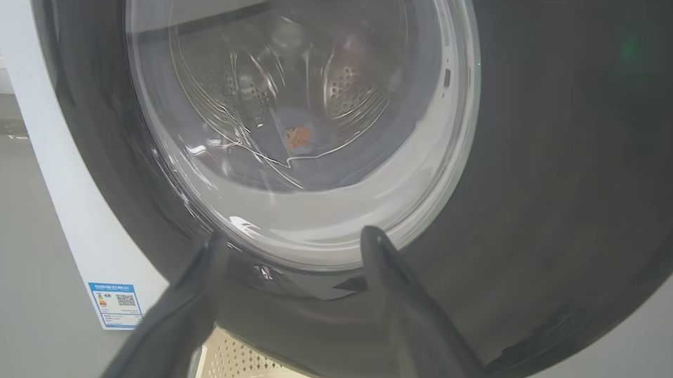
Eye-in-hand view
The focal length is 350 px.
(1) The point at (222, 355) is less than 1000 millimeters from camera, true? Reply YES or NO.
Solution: YES.
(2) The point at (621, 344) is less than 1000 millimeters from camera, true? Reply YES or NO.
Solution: YES.
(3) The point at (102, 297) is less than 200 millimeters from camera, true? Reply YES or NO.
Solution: NO.
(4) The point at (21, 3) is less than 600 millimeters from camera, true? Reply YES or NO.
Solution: YES.
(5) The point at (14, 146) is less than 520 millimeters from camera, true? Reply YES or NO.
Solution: NO.
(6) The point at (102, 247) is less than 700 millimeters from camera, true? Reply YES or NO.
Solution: YES.
